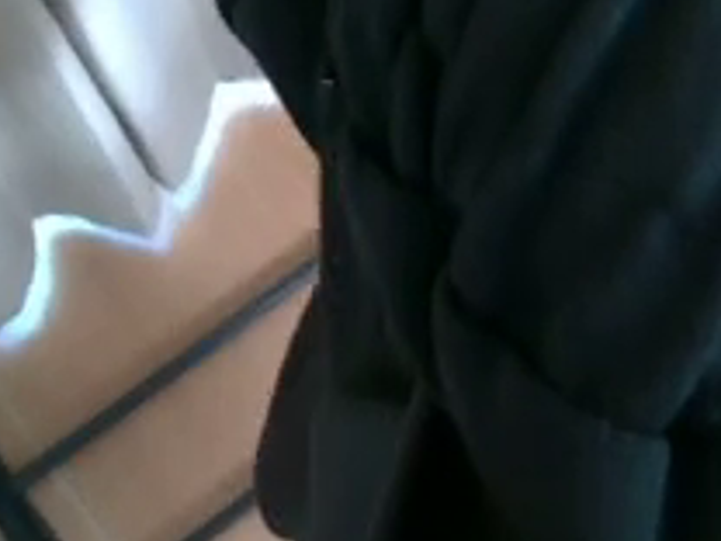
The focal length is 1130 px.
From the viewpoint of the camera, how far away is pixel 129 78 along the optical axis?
1.107 meters

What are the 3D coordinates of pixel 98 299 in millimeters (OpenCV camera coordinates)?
(-295, 35, 1344)

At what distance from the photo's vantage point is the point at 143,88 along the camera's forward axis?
44.96 inches

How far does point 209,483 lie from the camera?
1.267 meters

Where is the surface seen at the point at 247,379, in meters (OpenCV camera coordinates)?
(-0.123, 0.124, 1.299)

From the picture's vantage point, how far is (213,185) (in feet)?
4.529

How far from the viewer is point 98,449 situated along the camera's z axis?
1.288m

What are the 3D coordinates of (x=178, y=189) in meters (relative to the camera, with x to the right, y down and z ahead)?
(-0.206, -0.093, 1.352)

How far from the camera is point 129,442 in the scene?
50.73 inches

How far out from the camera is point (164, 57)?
1.175 metres

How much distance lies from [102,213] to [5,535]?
36.1 cm

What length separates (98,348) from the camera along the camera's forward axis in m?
1.326

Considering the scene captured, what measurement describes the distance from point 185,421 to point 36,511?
0.604ft

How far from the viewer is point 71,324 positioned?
133.7cm
